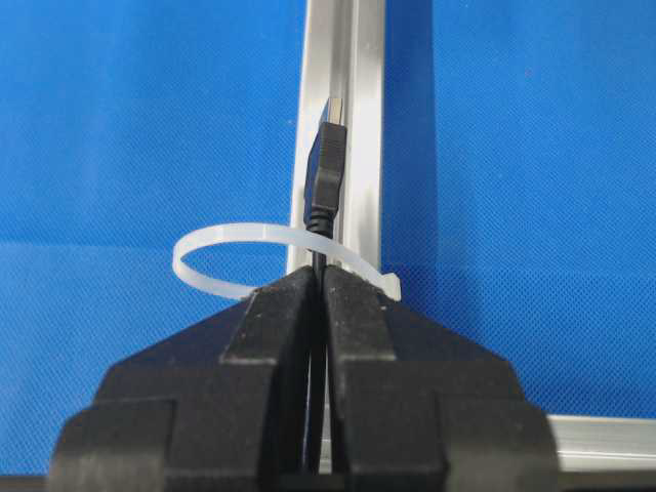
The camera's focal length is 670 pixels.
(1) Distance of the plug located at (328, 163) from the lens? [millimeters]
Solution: 162 mm
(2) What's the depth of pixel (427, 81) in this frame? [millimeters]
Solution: 279 mm
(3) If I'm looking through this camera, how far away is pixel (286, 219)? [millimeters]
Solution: 251 mm
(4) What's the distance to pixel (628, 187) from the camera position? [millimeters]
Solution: 258 mm
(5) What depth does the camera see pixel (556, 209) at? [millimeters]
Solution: 254 mm
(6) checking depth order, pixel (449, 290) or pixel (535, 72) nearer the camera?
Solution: Pixel (449, 290)
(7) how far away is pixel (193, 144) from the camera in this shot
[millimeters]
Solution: 265 mm
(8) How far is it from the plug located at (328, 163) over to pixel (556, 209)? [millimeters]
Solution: 127 mm
